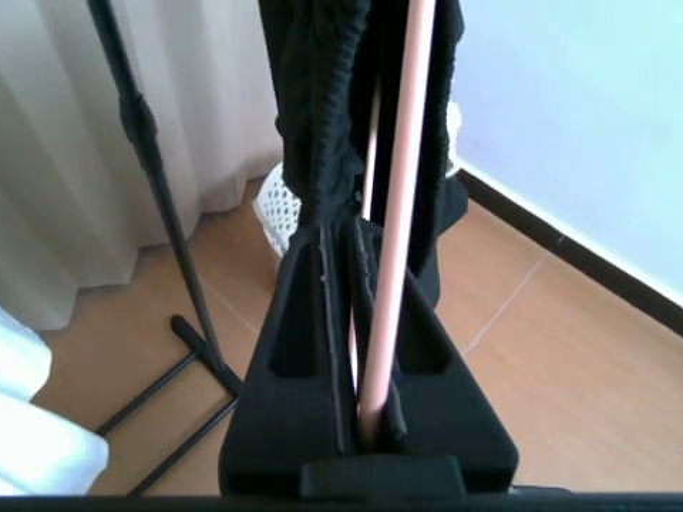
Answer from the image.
For this image, determine the depth of point [604, 272]. Reply in plain English. Looks like 4.5 ft.
Estimate how far from the lens point [565, 360] is. Reply in plain English. 4.1 ft.
what depth is point [104, 380] at
Reply in plain English. That's 3.7 ft.
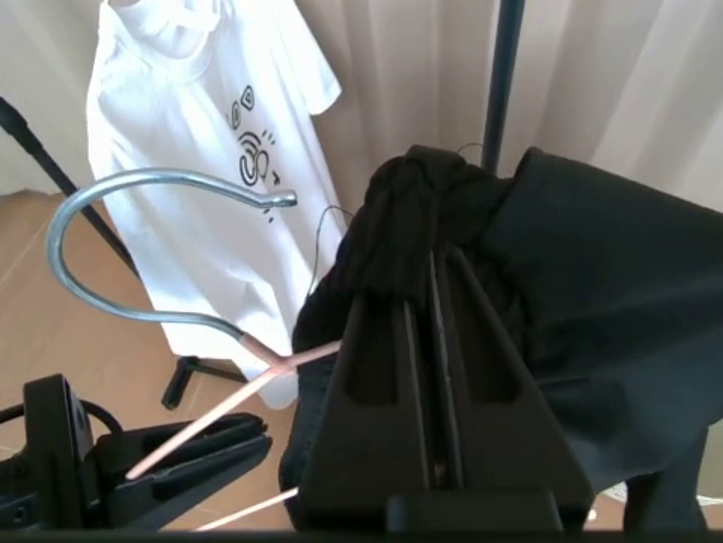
For this image, determine the depth of point [146, 358]. Reply in plain English. Looks like 4.6 ft.
Estimate how far from the lens point [134, 389] is. Reply in plain English. 4.5 ft.
what depth is point [67, 361] at
Reply in plain English. That's 4.7 ft.
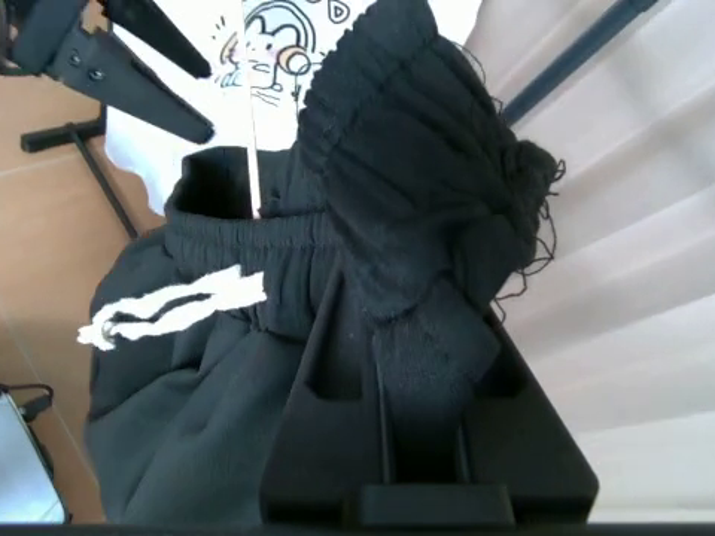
For this image, determine the depth of point [677, 447]. Reply in plain English. Looks like 2.9 ft.
Estimate how far from the lens point [609, 386] is. Reply in plain English. 3.1 ft.
what depth is point [702, 447] at
Reply in plain English. That's 2.8 ft.
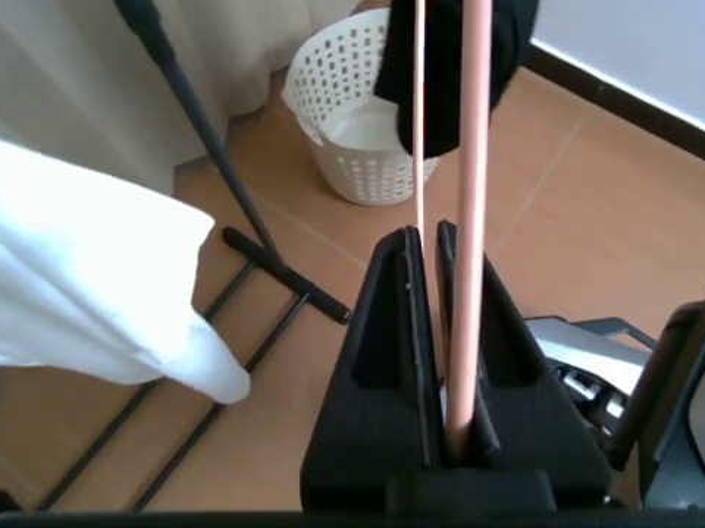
For this image, determine the depth of point [69, 135]. Reply in plain English. Looks like 3.3 ft.
Estimate how far from the lens point [77, 442] is. Reply in plain English. 3.7 ft.
what depth is point [188, 429] at
Reply in plain English. That's 3.7 ft.
